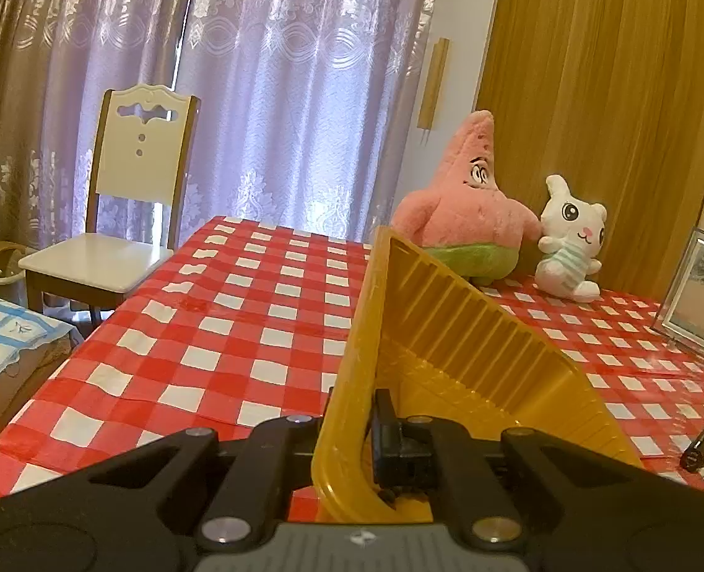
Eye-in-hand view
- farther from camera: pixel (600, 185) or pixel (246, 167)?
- Pixel (246, 167).
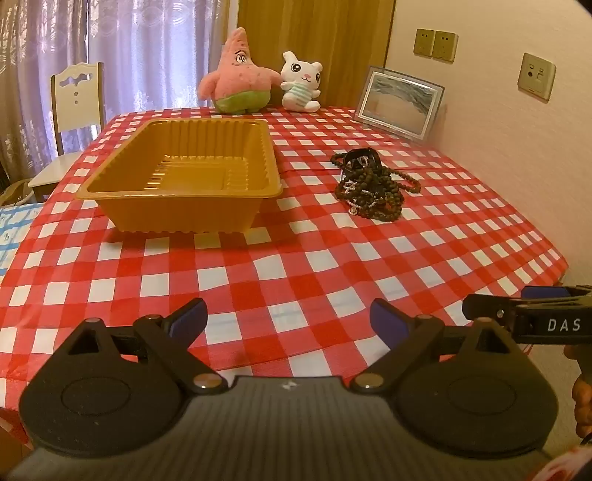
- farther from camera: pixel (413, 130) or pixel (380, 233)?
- Pixel (413, 130).
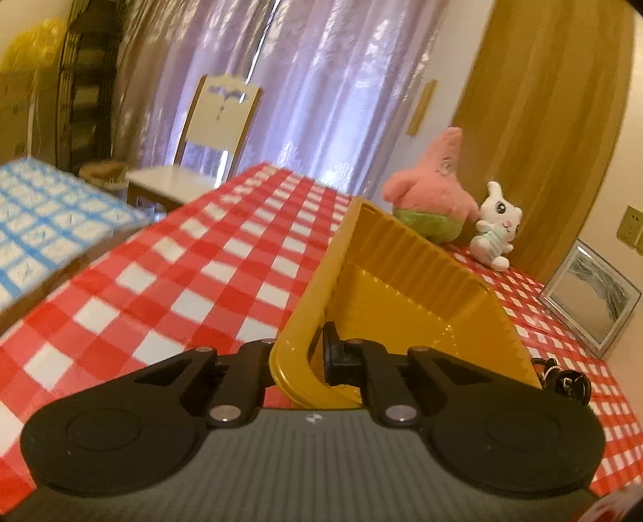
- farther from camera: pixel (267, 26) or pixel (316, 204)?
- Pixel (267, 26).
